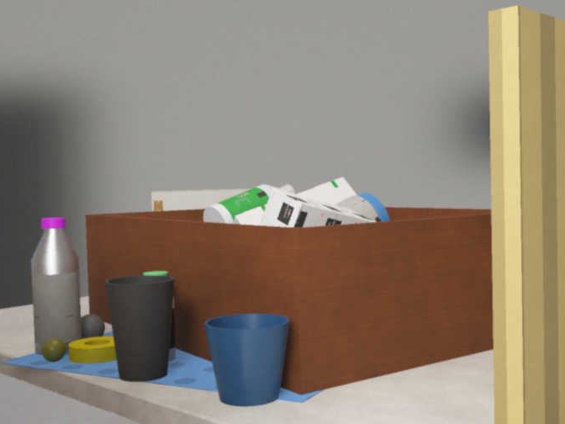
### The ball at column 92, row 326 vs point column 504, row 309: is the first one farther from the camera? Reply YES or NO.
YES

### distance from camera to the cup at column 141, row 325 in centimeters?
82.0

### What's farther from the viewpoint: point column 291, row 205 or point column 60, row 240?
point column 60, row 240

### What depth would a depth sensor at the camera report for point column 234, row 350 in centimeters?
71.4

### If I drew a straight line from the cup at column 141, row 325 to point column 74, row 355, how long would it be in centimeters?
15.8

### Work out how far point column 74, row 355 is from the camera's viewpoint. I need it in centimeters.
92.7

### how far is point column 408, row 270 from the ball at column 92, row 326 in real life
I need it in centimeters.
45.2

